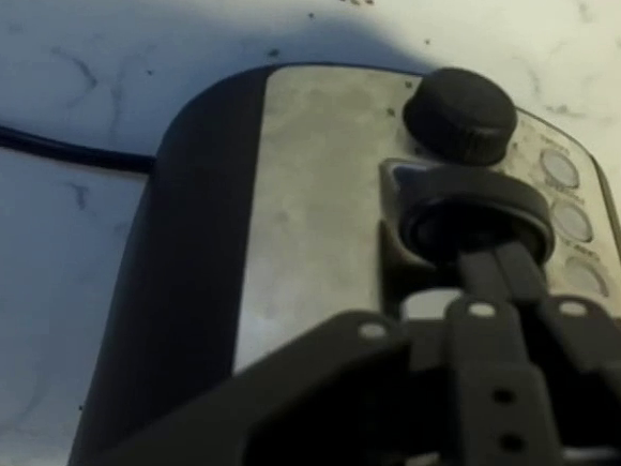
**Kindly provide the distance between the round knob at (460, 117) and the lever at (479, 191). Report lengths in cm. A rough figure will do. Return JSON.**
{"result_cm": 3}

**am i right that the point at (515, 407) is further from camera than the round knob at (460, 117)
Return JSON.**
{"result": false}

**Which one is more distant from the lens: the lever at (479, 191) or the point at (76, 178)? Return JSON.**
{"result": "point at (76, 178)"}

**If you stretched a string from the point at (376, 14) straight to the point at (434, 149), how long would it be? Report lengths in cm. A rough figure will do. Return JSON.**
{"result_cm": 5}

